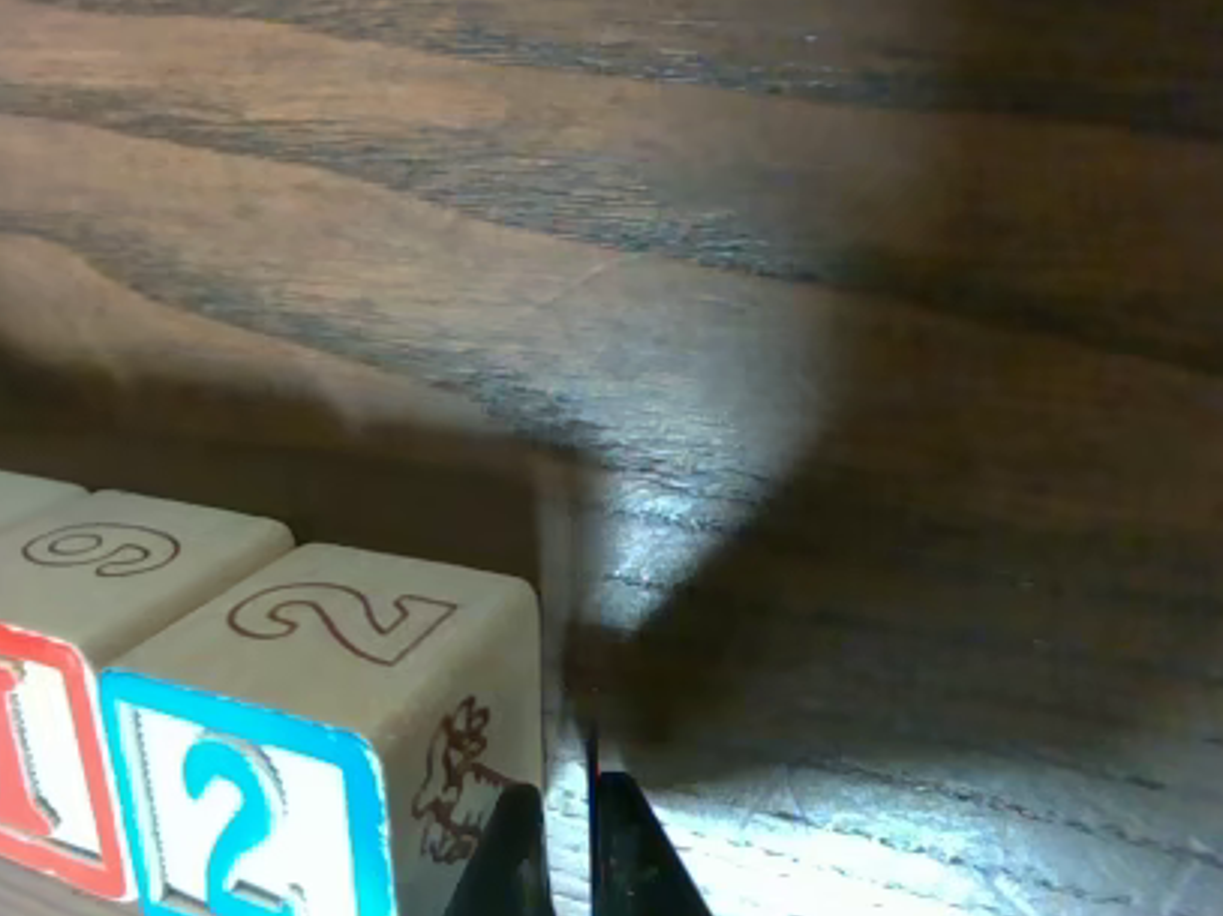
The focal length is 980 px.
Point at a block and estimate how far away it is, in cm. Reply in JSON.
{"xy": [323, 716], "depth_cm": 7.7}
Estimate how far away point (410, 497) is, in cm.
10.2
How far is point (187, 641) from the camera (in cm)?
8.8
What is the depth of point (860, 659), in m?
0.087
